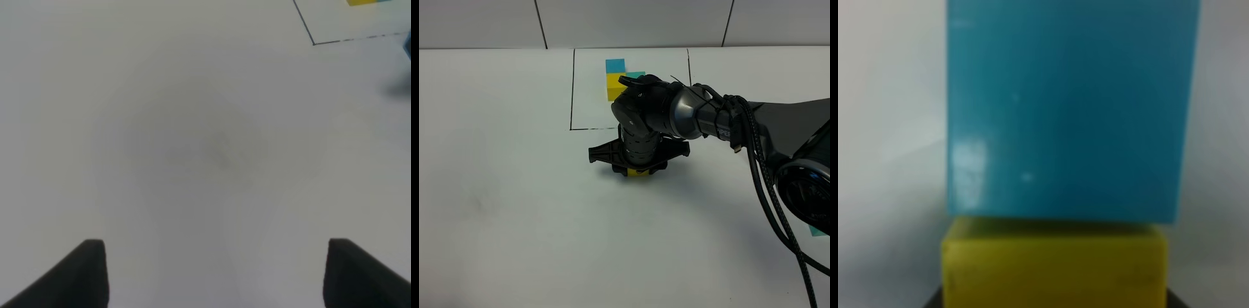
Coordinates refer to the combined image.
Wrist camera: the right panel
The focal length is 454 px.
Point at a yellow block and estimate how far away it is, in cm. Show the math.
Position in the image: (1054, 296)
Edge pixels: (942, 290), (1166, 290)
Size in the image = 1166 - 942 = 224 px
Actual size ~ 4.2 cm
Depth = focal length * actual size / size in the image = 454 * 4.2 / 224 = 8.5 cm
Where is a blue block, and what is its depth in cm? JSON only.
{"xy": [1069, 113], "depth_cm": 7.7}
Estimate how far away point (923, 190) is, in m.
0.120
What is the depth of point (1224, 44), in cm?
11.3
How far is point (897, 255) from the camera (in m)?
0.123
